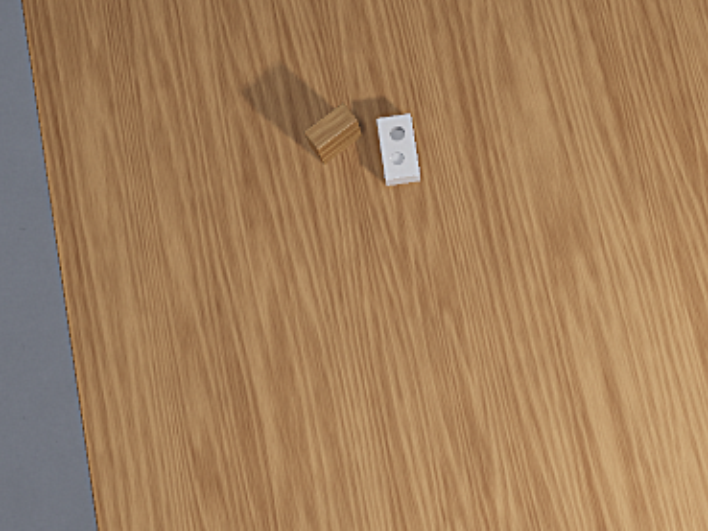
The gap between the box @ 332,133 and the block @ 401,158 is 17 millimeters.
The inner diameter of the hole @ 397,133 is 15 millimeters.
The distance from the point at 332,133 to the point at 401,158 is 74 millimeters.
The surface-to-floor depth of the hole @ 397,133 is 14 millimeters.
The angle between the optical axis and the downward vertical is 9 deg.
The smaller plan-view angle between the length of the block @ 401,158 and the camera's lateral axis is 82 deg.
